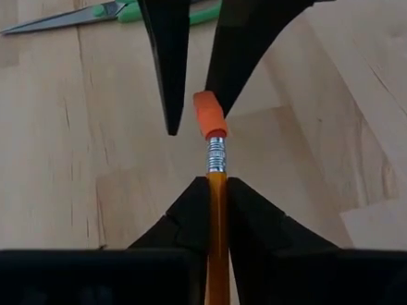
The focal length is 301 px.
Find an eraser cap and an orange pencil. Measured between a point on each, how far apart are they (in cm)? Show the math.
Eraser cap: pixel (208, 115), depth ≈ 11.9 cm
Orange pencil: pixel (215, 172), depth ≈ 10.4 cm
Offset across the image ≈ 2.1 cm
Depth offset = 11.9 - 10.4 = 1.5 cm
Straight-line distance = √(offset across the image² + depth offset²) = √(2.1² + 1.5²) = 2.6 cm
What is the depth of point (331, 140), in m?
0.198
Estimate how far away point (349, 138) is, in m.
0.198
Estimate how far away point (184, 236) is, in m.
0.064
